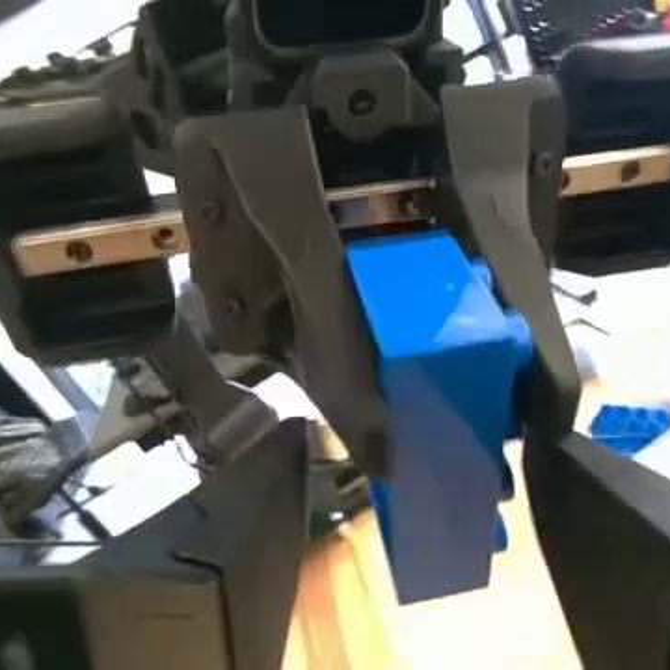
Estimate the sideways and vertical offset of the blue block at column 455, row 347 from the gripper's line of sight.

0.003 metres right / 0.021 metres up

